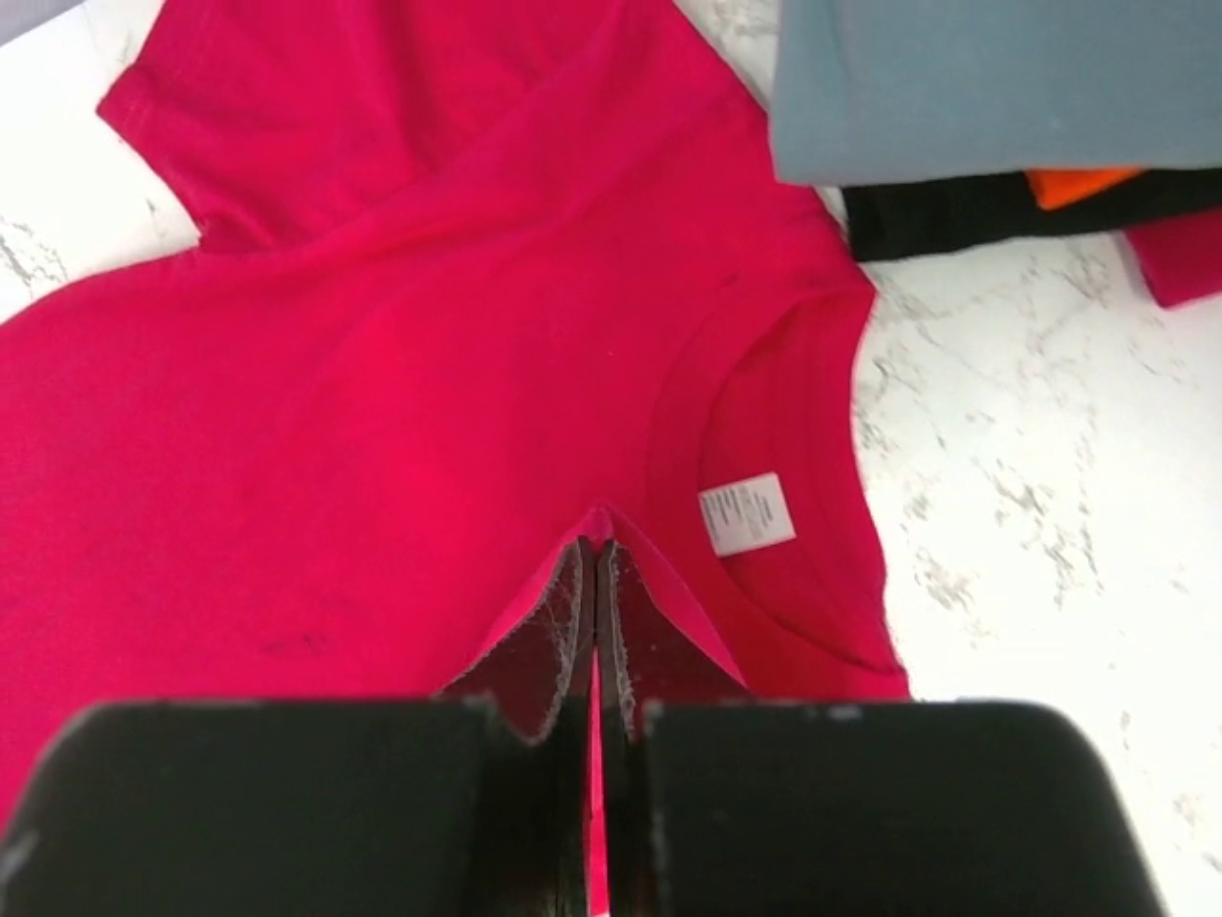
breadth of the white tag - 3cm.
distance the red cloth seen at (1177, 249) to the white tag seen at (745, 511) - 16cm.
